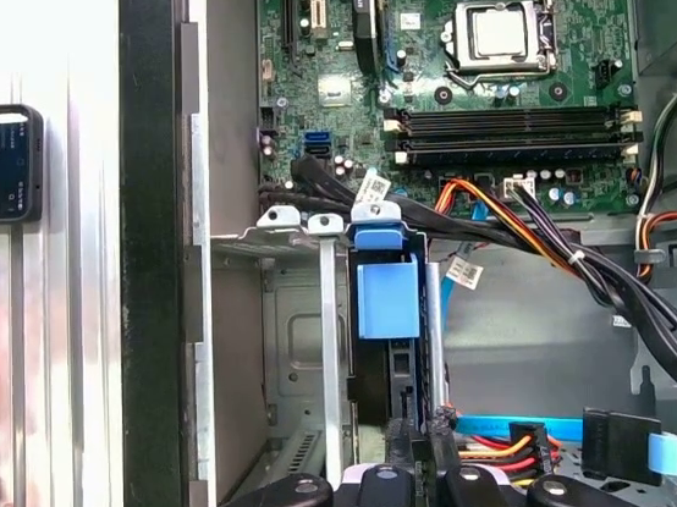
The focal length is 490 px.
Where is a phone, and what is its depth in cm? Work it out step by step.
Location: (18, 125)
Endpoints: (20, 105), (20, 221)
Span in the image = 221 − 105 = 116 px
Physical span ≈ 7.9 cm
Depth = focal length × physical span / span in the image = 490 × 7.9 / 116 = 33.4 cm
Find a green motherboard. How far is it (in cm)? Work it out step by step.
Location: (315, 88)
Endpoints: (259, 84), (632, 84)
Span in the image = 632 − 259 = 373 px
Physical span ≈ 24.6 cm
Depth = focal length × physical span / span in the image = 490 × 24.6 / 373 = 32.3 cm
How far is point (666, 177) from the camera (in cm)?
32.0
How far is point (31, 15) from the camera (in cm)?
33.8
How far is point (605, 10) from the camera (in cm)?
31.9
